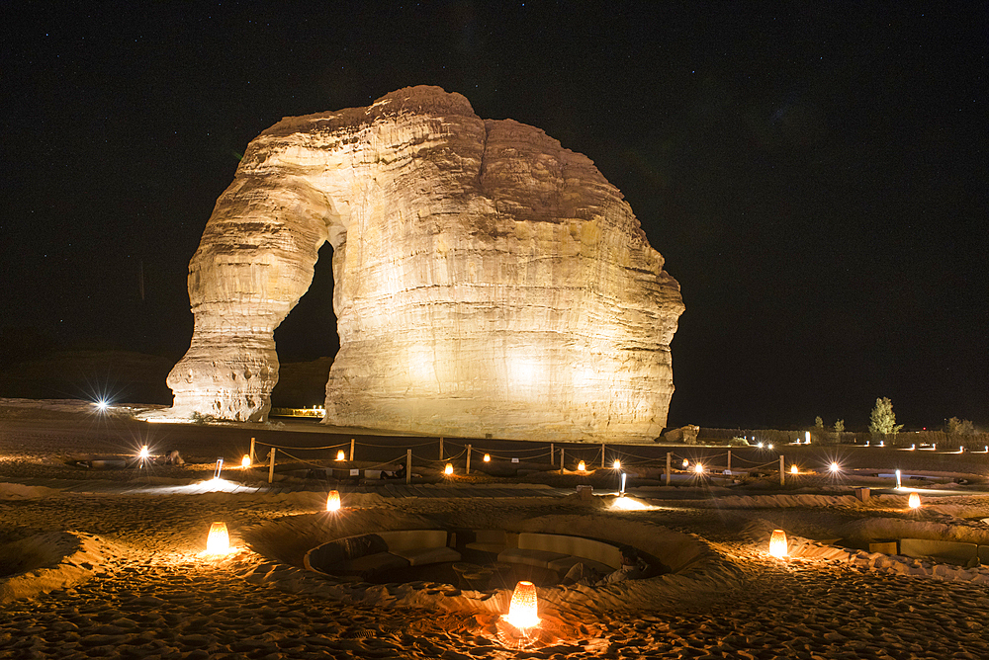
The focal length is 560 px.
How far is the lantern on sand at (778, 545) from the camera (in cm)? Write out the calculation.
Edge pixels: (776, 529), (779, 558)
Real span: about 34.9 cm
Span in pixels = sqrt((779 - 776)^2 + (558 - 529)^2) = 29 px
Distance from the camera = focal length * real span / span in pixels = 560 * 34.9 / 29 = 673.9 cm
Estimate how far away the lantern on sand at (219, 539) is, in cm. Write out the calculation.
Edge pixels: (217, 521), (217, 554)
Real span: about 34.9 cm
Span in pixels = 554 - 521 = 33 px
Distance from the camera = focal length * real span / span in pixels = 560 * 34.9 / 33 = 592.2 cm
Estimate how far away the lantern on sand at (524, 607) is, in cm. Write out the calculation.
Edge pixels: (521, 581), (521, 628)
Real span: about 35.0 cm
Span in pixels = 628 - 581 = 47 px
Distance from the camera = focal length * real span / span in pixels = 560 * 35.0 / 47 = 417.0 cm
